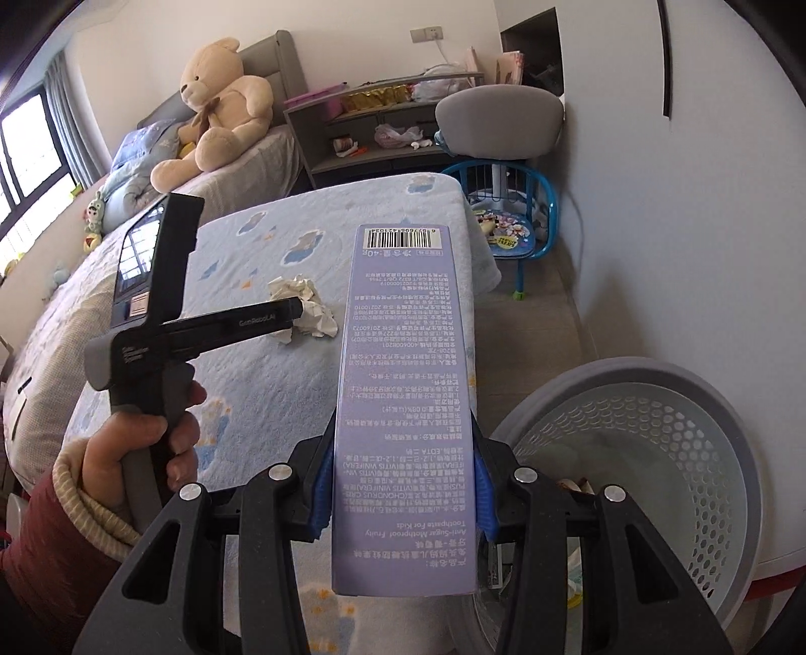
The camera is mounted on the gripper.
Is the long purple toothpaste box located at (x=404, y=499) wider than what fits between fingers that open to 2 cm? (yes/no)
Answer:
Yes
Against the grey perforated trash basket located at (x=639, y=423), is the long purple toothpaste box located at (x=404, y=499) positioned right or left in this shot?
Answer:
Left
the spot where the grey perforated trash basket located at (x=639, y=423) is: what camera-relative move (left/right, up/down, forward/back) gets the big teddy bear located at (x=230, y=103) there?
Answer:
108.3 cm right, 125.5 cm down, 81.8 cm back
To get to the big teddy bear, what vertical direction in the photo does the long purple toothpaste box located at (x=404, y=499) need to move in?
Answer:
Up
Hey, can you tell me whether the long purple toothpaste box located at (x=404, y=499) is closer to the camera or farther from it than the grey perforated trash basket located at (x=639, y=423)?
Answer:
Closer
